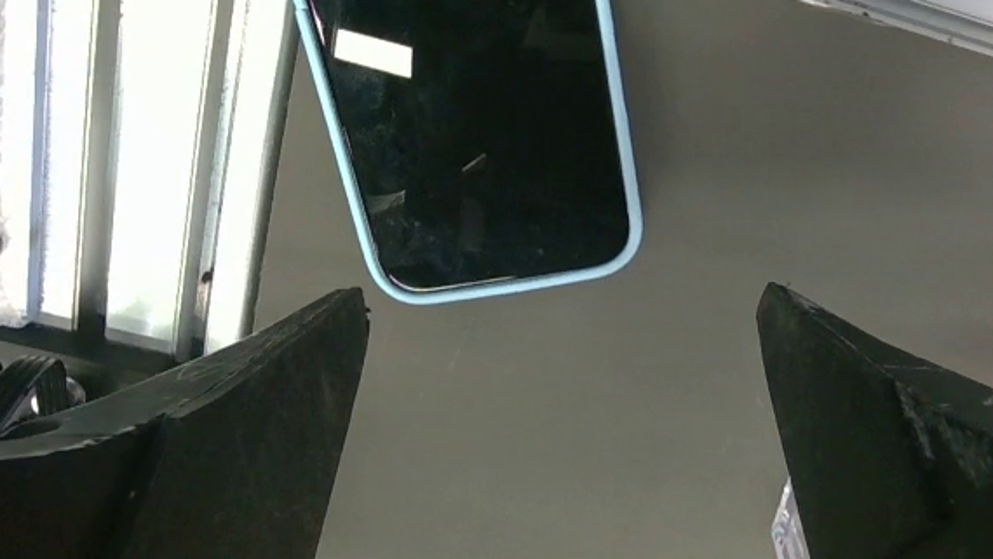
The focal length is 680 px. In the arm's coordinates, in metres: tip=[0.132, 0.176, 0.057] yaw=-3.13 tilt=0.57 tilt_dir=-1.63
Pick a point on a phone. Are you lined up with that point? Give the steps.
Phone: pixel (467, 58)
Spot straight below the gripper: (553, 246)
Offset right in the image ≈ -0.020 m
Offset up in the image ≈ 0.050 m
Image right, in the arm's axes = (cos(yaw), sin(yaw)) = (cos(-3.13), sin(-3.13)) = (-1.000, -0.012)
Image up, in the arm's axes = (-sin(yaw), cos(yaw)) = (0.012, -1.000)
Move = offset right × image right + offset up × image up = -0.020 × (-1.000, -0.012) + 0.050 × (0.012, -1.000) = (0.021, -0.050) m
New position = tip + move = (0.132, 0.176) + (0.021, -0.050) = (0.153, 0.126) m
Length of the move = √(0.021² + (-0.050)²) = 0.054 m
Lined up (within 0.02 m)? 0.054 ≥ 0.02, so no
